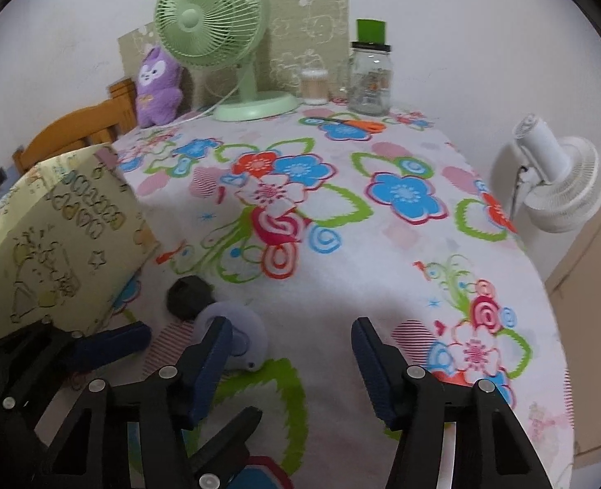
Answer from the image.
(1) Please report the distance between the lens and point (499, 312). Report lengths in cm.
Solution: about 13.2 centimeters
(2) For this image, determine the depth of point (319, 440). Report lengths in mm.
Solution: about 93 millimeters
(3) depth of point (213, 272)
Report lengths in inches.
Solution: about 6.6 inches
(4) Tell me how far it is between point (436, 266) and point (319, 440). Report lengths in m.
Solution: about 0.136 meters
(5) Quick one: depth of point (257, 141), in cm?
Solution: about 32.8 centimeters
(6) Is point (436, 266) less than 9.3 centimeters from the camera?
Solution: no
